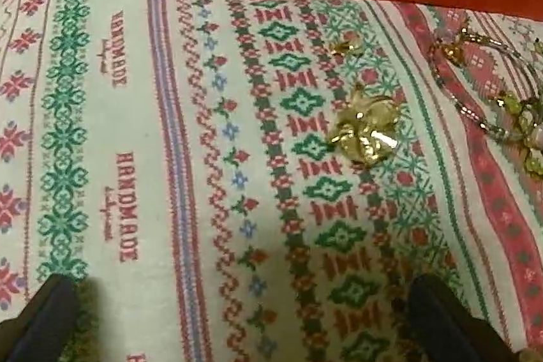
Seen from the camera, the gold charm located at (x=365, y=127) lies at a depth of 0.14 metres.
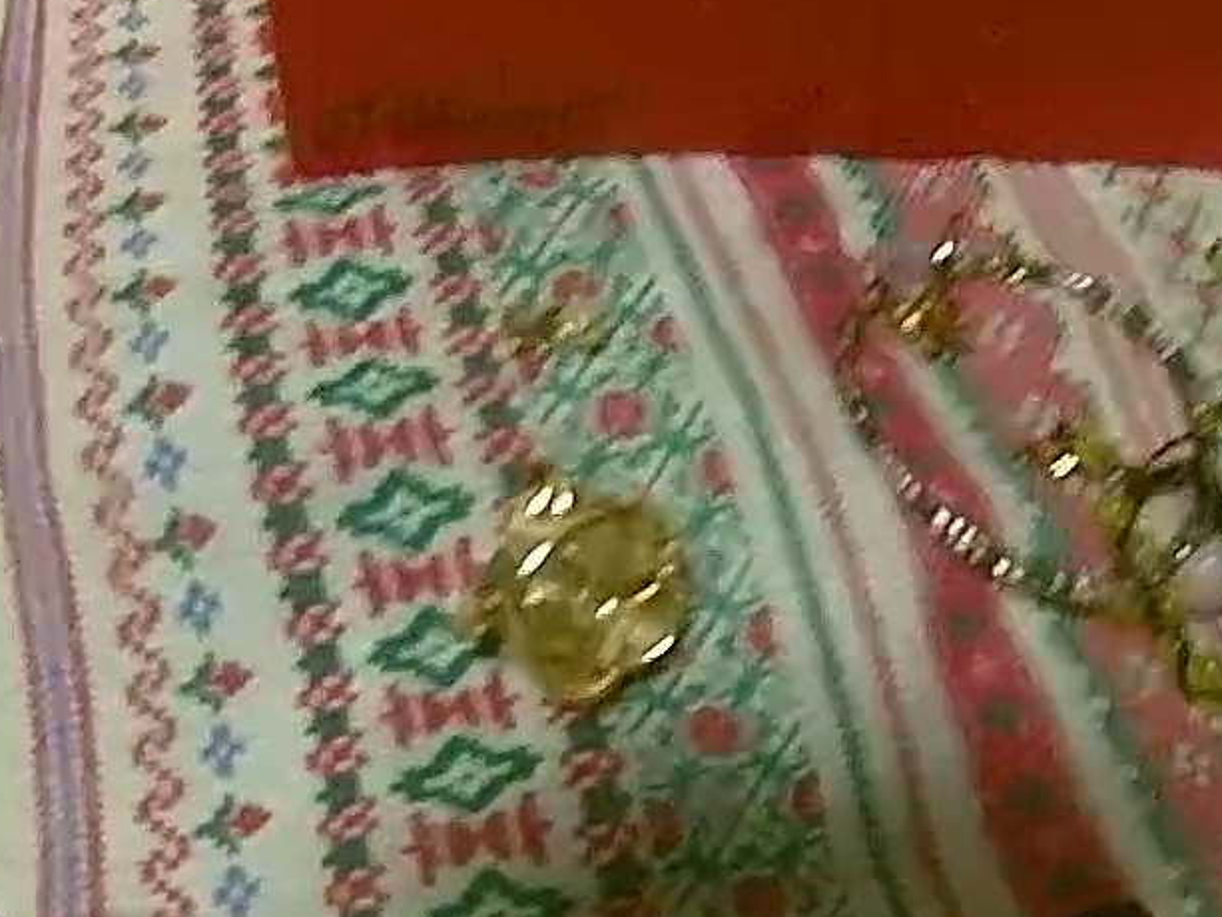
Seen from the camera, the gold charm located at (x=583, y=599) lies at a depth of 0.15 metres.
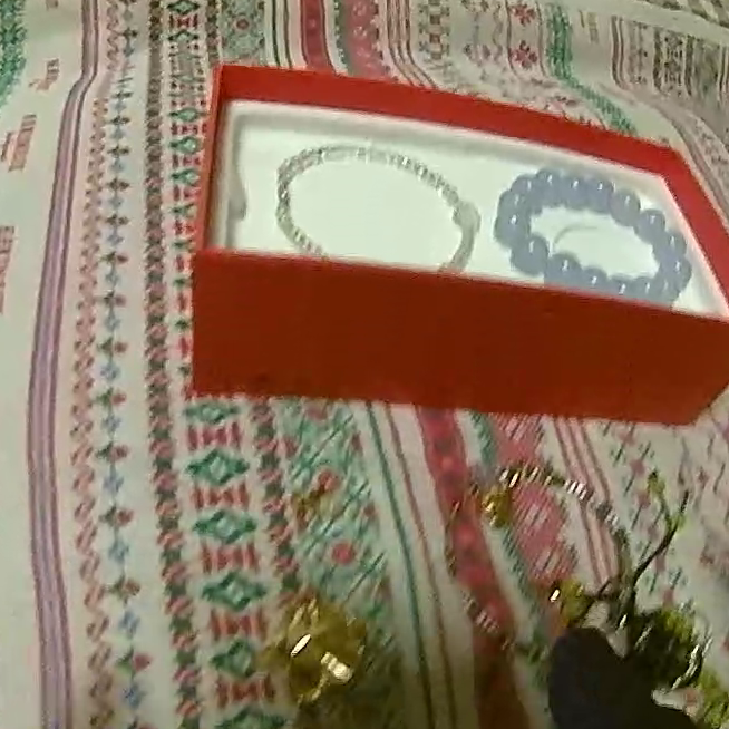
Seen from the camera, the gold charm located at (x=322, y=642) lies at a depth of 0.17 metres.
